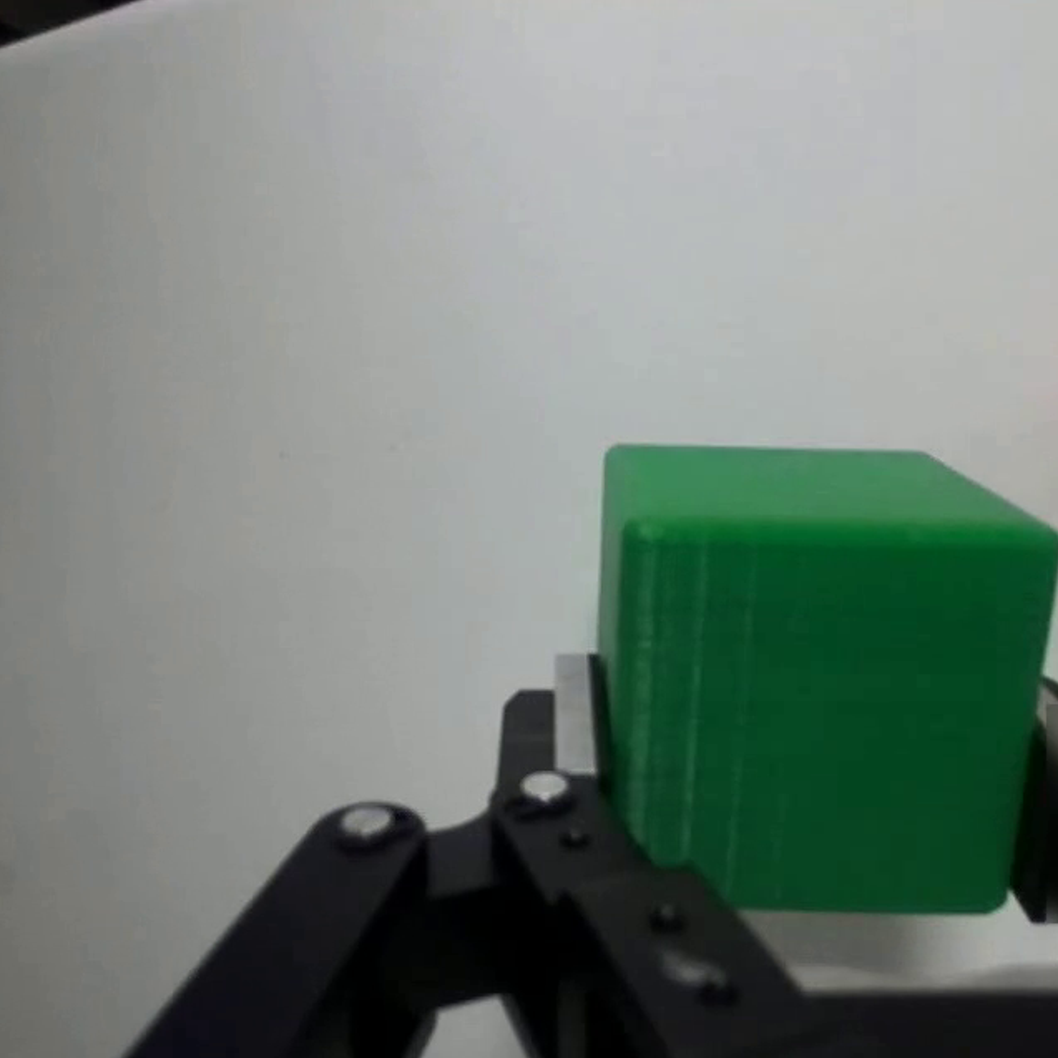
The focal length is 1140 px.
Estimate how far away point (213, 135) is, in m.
0.190
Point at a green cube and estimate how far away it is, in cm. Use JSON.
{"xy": [826, 578], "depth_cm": 13.2}
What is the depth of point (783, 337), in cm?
19.7
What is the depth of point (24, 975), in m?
0.224
